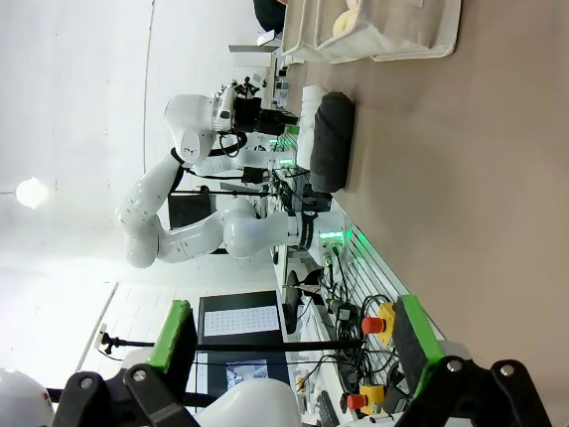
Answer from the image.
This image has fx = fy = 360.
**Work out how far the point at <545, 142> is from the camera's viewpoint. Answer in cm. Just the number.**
24.5

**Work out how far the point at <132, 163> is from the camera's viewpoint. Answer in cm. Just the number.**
474.6

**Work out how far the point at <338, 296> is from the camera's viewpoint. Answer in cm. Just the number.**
121.2

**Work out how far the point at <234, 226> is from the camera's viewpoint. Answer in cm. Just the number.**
107.8

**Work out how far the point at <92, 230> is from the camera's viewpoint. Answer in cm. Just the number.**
492.3

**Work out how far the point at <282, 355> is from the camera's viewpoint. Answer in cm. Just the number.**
131.8

